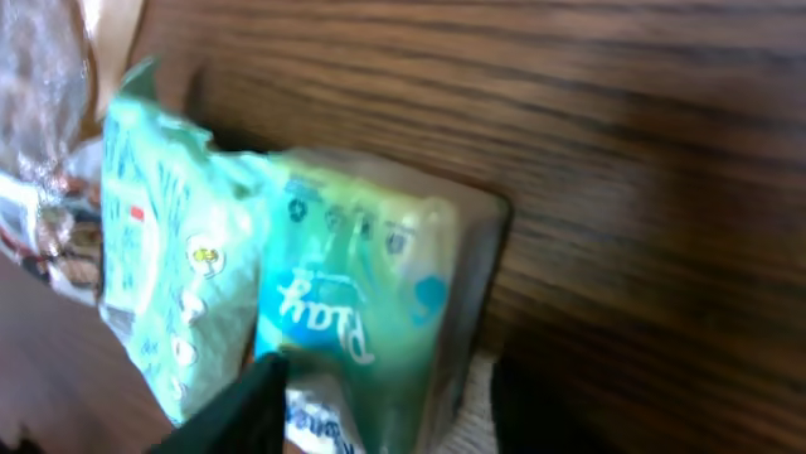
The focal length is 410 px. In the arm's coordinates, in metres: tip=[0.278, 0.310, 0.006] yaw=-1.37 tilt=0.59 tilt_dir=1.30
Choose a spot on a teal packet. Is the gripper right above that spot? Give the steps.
Teal packet: at (185, 228)
Going straight down, the gripper lands at: (398, 375)
Error right in the image: about -0.059 m
Error up in the image: about 0.030 m
Image right, in the arm's axes = (cos(yaw), sin(yaw)) = (cos(-1.37), sin(-1.37)) = (0.199, -0.980)
Image up, in the arm's axes = (-sin(yaw), cos(yaw)) = (0.980, 0.199)
Move = error right * image right + error up * image up = -0.059 * (0.199, -0.980) + 0.030 * (0.980, 0.199) = (0.018, 0.064) m
Goal = tip + move = (0.278, 0.310) + (0.018, 0.064) = (0.296, 0.374) m
Distance to move = sqrt(0.018^2 + 0.064^2) = 0.066 m
Lined up (within 0.02 m)? 0.066 >= 0.02, so no
